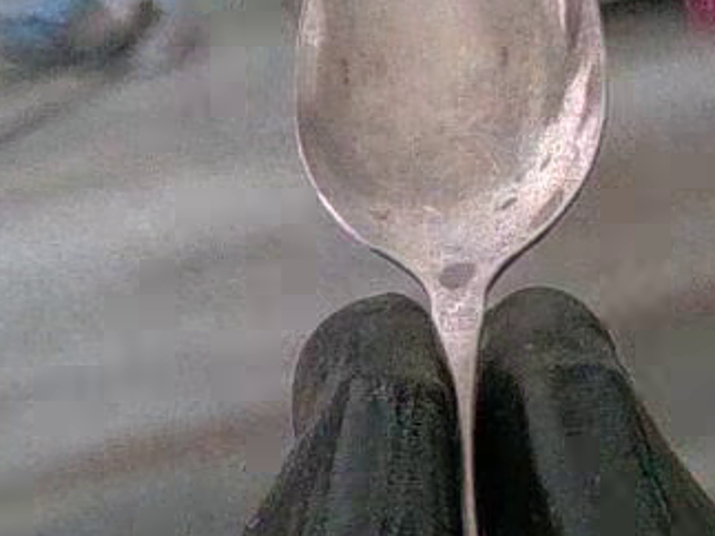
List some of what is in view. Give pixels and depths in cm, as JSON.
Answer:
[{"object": "spoon", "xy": [452, 54], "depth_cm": 11.7}]

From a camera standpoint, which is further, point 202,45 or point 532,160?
point 202,45

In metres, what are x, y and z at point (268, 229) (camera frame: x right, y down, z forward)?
(-0.024, -0.011, 0.247)

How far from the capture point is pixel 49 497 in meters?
0.17

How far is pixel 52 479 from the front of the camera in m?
0.18

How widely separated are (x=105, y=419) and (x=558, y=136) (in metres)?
0.12

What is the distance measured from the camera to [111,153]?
308 mm

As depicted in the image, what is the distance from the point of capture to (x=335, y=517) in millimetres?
63

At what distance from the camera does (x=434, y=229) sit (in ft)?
0.37

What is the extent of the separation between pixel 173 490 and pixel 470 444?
0.321ft

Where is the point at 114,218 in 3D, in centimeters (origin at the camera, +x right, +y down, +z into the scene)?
(-7.2, -1.5, 26.8)

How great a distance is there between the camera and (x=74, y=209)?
0.28 meters

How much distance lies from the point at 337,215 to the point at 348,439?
5.4cm

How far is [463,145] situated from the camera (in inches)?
4.56

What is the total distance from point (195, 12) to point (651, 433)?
1.225ft

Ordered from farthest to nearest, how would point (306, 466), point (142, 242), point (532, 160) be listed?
point (142, 242)
point (532, 160)
point (306, 466)

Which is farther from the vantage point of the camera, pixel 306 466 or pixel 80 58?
pixel 80 58

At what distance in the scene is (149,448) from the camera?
18.1cm
